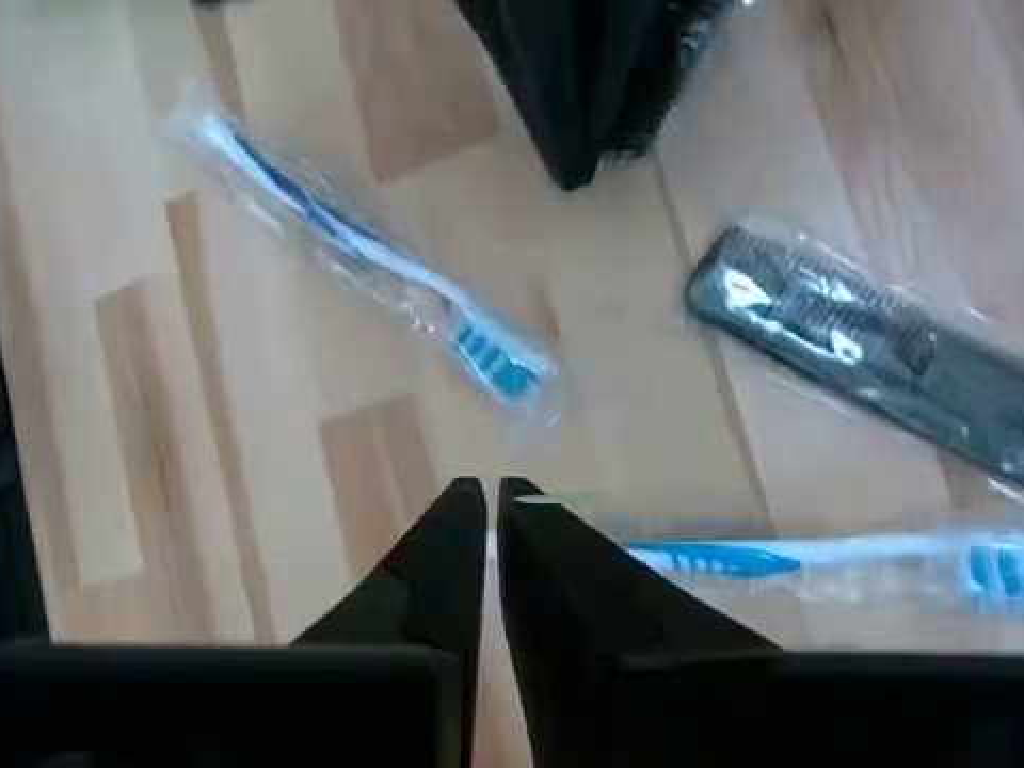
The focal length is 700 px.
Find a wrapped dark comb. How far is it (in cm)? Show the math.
Position in the image: (894, 363)
Opposite edges: (887, 417), (938, 320)
Size in the image = √((938 - 887)² + (417 - 320)²) = 110 px
Actual size ≈ 2.9 cm
Depth = focal length · actual size / size in the image = 700 · 2.9 / 110 = 18.5 cm
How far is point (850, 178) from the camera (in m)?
0.193
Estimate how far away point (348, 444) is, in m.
0.240
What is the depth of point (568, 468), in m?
0.215
